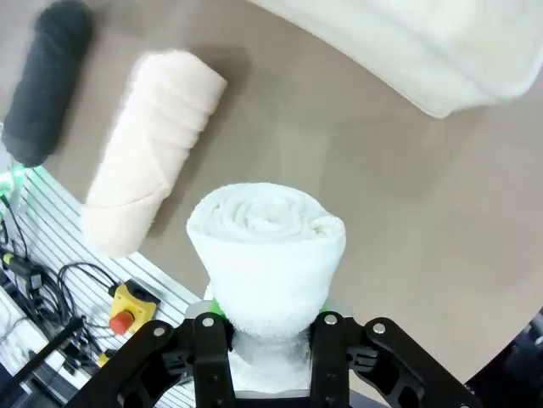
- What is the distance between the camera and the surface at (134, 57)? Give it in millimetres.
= 294
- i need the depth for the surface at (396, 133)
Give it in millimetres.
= 272
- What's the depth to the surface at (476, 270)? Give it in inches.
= 12
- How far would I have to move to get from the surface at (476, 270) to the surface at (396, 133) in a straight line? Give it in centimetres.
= 18
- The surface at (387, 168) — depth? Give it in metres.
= 0.28
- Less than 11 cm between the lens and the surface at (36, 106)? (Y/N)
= N
